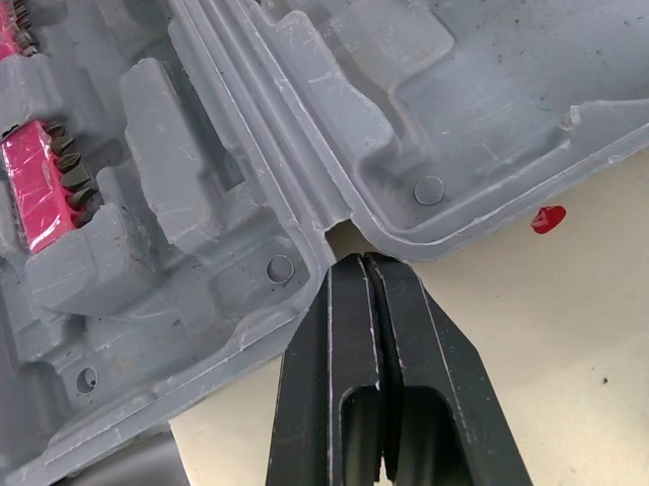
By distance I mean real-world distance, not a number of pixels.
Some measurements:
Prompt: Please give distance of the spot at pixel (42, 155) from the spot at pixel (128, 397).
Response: Roughly 3in.

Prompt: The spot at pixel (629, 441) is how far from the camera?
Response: Roughly 4in.

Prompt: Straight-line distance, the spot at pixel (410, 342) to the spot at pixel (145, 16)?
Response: Roughly 6in.

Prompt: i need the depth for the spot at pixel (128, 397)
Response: Roughly 4in.

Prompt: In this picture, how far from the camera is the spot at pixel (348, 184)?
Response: Roughly 4in.

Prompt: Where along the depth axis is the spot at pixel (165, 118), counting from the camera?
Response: Roughly 5in.

